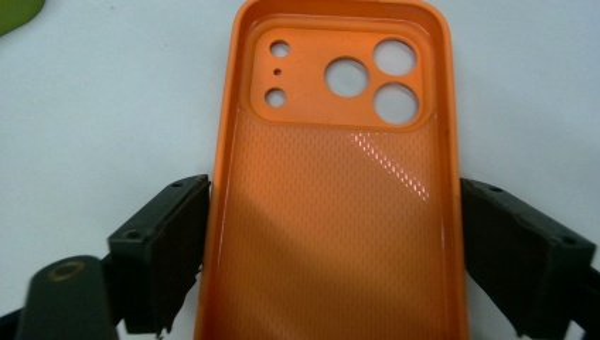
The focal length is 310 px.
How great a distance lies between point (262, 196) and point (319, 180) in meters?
0.017

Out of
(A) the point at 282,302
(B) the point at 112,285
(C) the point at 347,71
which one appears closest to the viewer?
(B) the point at 112,285

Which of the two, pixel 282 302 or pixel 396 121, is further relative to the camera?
pixel 396 121

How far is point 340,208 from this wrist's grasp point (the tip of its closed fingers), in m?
0.026

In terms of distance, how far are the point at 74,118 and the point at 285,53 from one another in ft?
0.271

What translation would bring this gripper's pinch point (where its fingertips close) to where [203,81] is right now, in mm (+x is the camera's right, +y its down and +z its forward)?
(-46, -40, 4)

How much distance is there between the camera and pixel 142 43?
12.2cm

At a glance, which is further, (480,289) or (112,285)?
(480,289)

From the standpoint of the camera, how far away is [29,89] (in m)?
0.117

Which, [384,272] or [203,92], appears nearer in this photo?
[384,272]

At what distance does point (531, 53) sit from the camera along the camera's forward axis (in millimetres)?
116

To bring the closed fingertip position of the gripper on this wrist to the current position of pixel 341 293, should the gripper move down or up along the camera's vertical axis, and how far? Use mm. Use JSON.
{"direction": "down", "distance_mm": 26}

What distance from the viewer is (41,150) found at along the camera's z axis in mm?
111

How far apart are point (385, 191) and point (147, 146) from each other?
8.4 cm

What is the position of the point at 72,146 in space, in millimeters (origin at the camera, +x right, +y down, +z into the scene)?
(-82, -8, 111)

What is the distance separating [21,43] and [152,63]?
0.181ft

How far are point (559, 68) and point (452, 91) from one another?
0.198 feet

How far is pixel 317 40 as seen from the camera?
101mm

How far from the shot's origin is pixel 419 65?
0.102 m

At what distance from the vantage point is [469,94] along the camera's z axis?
0.113 m

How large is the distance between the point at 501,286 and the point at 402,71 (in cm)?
7.3

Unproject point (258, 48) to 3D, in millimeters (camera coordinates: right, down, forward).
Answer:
(-13, -39, 100)

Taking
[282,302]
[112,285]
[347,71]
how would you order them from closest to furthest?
1. [112,285]
2. [282,302]
3. [347,71]

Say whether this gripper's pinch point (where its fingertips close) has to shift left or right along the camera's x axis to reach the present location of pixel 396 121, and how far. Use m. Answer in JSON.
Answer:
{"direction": "right", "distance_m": 0.025}

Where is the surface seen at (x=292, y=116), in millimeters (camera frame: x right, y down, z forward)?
(-2, -16, 95)

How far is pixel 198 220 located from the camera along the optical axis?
0.078m

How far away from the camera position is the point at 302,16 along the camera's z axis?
3.98 inches
